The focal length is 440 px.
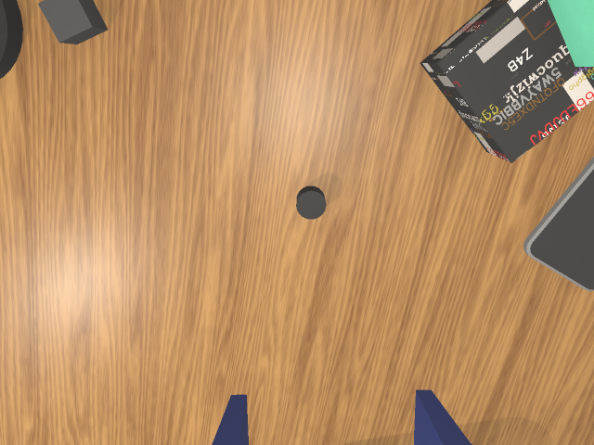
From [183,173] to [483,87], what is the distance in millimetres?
213

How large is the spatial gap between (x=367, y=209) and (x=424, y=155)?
2.28 inches

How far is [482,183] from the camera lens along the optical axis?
1.089 feet

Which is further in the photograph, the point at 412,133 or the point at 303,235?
the point at 303,235

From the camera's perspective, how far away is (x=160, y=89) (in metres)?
0.310

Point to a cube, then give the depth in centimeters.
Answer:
(73, 19), 27.3 centimeters

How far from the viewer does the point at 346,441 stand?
1.366 feet

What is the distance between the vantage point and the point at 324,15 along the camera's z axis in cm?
29.4

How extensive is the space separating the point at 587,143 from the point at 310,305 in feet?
0.793

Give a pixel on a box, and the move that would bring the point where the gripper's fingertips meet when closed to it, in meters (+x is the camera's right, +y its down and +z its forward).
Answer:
(510, 76), offset (0.120, -0.140, 0.151)

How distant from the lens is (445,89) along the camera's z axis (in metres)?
0.293

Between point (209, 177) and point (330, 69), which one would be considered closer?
point (330, 69)

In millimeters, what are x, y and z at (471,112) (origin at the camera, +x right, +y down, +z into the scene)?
(111, -70, 279)

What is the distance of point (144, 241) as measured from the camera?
1.145 feet

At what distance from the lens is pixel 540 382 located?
1.288 ft

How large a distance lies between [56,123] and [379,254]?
0.854ft

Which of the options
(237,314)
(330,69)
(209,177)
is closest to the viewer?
(330,69)

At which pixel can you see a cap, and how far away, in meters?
[310, 202], 0.322 meters

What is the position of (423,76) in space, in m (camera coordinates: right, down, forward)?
(0.088, -0.102, 0.307)

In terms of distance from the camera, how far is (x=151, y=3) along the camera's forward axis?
0.958ft
